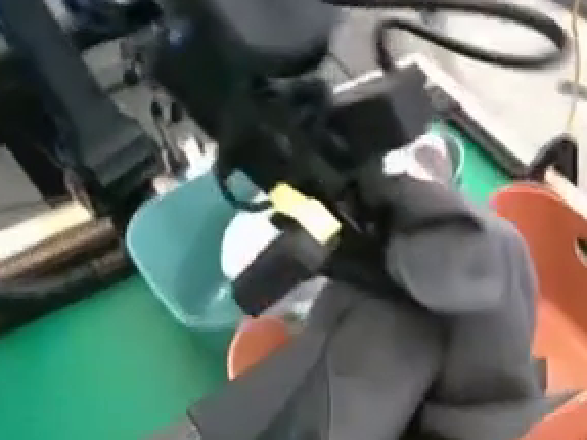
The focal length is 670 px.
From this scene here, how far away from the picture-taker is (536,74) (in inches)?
89.68

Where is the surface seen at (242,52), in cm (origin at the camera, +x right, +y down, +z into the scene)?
(-2.1, -7.3, 30.1)

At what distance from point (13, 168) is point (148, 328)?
458 millimetres

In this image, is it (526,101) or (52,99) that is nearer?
(52,99)

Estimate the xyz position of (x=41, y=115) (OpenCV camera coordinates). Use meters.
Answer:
(-0.334, -0.141, 0.971)

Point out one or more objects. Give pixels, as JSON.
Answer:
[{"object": "dark grey towel", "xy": [448, 316]}]

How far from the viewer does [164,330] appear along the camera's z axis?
26.34 inches

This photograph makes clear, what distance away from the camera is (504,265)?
0.334m

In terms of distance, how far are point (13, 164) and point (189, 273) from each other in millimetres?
495

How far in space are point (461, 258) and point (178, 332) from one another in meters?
0.401

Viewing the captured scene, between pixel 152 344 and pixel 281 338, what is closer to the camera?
pixel 281 338

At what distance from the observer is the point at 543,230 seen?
1.677 feet

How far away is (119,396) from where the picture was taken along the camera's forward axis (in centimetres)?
62.5

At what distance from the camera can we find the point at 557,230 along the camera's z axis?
0.501m

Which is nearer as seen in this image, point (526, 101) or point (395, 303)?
point (395, 303)

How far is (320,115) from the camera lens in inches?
13.86

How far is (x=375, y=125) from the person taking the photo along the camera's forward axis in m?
0.344

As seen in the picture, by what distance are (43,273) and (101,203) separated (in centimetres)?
14.0
